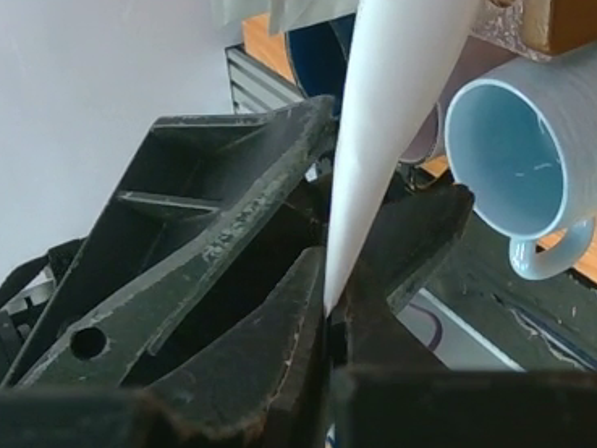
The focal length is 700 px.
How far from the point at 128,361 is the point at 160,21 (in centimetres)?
68.9

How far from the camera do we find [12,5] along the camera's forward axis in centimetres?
71.3

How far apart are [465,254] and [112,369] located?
445 mm

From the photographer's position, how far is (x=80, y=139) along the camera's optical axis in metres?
0.82

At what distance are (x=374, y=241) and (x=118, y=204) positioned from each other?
0.237 ft

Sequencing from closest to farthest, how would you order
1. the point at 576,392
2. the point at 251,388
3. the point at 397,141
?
the point at 576,392, the point at 251,388, the point at 397,141

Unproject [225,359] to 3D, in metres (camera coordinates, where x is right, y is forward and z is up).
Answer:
(-0.009, 0.088, -0.017)

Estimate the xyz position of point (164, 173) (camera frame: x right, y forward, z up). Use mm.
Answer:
(-37, 198, 14)

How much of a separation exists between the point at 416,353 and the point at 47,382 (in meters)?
0.11

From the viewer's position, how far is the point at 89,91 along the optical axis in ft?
2.62

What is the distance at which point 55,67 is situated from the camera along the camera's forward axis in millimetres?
766

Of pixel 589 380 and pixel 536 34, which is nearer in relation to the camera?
pixel 589 380

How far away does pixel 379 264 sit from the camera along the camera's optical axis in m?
0.16

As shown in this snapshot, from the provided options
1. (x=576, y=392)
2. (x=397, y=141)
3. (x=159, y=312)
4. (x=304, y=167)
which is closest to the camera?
(x=576, y=392)

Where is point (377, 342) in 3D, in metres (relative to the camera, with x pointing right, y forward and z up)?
(0.011, 0.092, -0.015)

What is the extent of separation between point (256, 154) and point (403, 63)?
5.6 centimetres

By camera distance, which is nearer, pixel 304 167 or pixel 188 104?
pixel 304 167

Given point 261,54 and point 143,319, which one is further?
point 261,54

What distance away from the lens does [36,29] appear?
0.74m

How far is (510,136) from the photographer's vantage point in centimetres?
39.3

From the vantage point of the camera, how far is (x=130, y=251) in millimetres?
195

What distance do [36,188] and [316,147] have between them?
0.74 m

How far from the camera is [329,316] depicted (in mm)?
105
